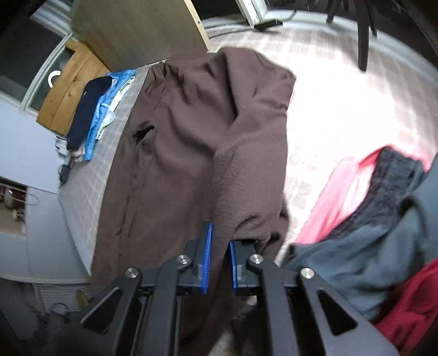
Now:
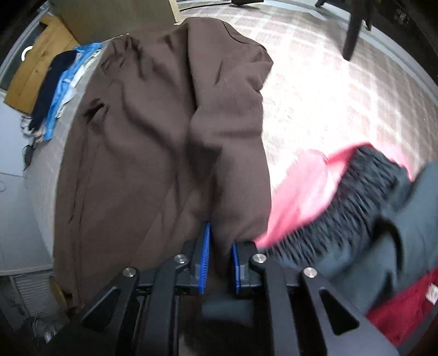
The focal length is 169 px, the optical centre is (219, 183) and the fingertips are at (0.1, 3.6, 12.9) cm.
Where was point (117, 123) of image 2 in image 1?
[168, 142]
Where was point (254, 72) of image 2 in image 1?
[281, 93]
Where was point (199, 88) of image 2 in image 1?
[242, 109]
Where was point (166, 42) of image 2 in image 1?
[206, 70]
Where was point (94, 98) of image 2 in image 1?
[142, 121]
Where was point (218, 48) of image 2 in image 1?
[252, 73]
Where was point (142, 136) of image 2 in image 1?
[194, 153]
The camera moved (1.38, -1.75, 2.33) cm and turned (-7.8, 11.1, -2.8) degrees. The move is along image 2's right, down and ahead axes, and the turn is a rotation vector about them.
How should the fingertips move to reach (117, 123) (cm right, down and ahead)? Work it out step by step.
Same point in image 1: (168, 142)
Lens distortion: too large to triangulate
Estimated depth ≈ 17.4 cm
Right of the camera ≈ -12.7 cm
Down from the camera ≈ -7.6 cm
Offset = (right, down, depth) - fingertips = (-12.7, -7.6, 17.4) - (0.1, 3.6, 12.9) = (-12.8, -11.2, 4.5) cm
Would closing now pinch that exact spot? no
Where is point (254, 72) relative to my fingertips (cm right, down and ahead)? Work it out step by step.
Same point in image 1: (281, 93)
Lens distortion: too large to triangulate
Estimated depth ≈ 13.7 cm
Right of the camera ≈ 3.4 cm
Down from the camera ≈ -10.8 cm
Offset = (right, down, depth) - fingertips = (3.4, -10.8, 13.7) - (0.1, 3.6, 12.9) = (3.3, -14.4, 0.8) cm
Would closing now pinch that exact spot? no
